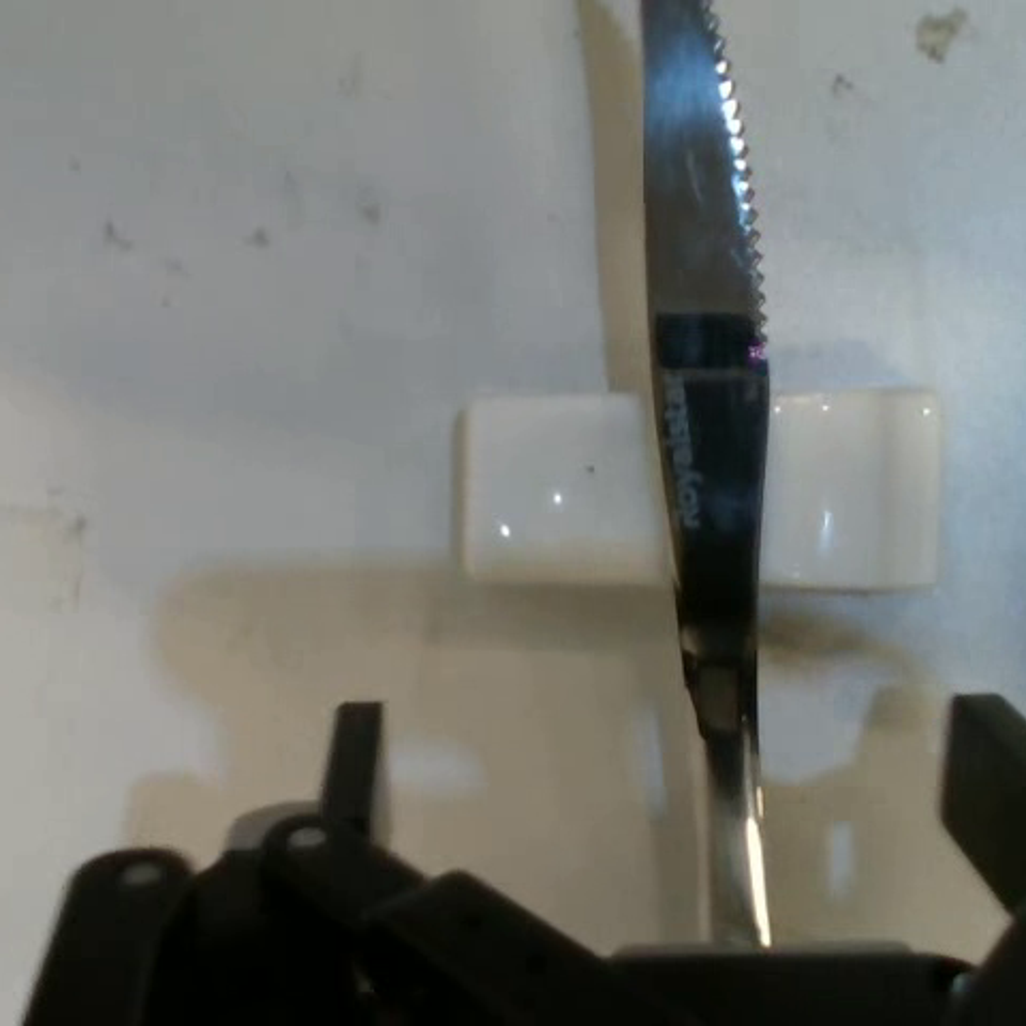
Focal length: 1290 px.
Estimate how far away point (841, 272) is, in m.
0.214
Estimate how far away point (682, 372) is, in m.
0.198
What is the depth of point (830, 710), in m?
0.215
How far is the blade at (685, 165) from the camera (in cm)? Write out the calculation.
True size ≈ 1.5 cm
Edge pixels: (645, 168), (745, 163)
Size in the image = √((745 − 645)² + (168 − 163)²) = 100 px
Depth = focal length × true size ÷ size in the image = 1290 × 1.5 ÷ 100 = 19.4 cm
